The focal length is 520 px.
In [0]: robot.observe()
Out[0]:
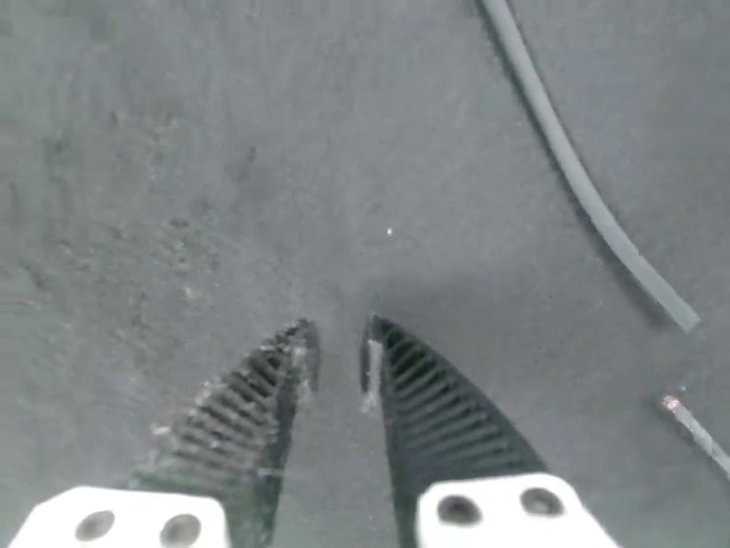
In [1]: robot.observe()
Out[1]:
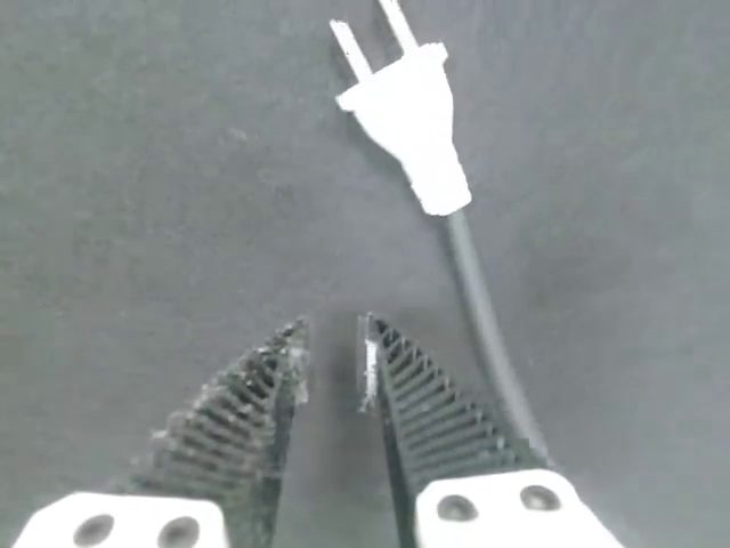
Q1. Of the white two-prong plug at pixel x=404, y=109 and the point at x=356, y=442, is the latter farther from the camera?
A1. yes

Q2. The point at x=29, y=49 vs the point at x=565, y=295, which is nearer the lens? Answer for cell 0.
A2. the point at x=29, y=49

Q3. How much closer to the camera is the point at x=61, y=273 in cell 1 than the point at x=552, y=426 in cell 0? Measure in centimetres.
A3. 4.4 centimetres

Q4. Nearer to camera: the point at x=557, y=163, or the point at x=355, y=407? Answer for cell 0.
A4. the point at x=557, y=163

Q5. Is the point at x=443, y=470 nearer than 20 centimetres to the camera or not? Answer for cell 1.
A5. yes

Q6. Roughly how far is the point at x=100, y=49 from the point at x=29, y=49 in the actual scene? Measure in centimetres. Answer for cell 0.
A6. 1.7 centimetres

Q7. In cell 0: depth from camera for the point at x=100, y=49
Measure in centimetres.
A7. 12.0 centimetres

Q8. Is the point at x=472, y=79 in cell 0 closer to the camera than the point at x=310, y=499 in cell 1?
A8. yes

